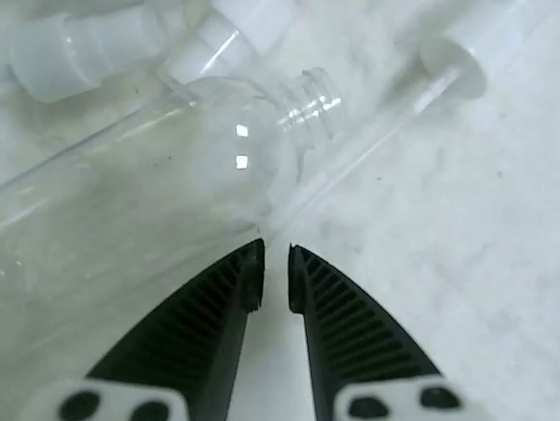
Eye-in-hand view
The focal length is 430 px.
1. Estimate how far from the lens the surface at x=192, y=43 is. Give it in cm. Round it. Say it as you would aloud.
Fourteen centimetres
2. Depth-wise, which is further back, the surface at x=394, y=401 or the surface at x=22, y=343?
The surface at x=22, y=343
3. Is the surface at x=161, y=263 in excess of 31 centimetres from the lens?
No
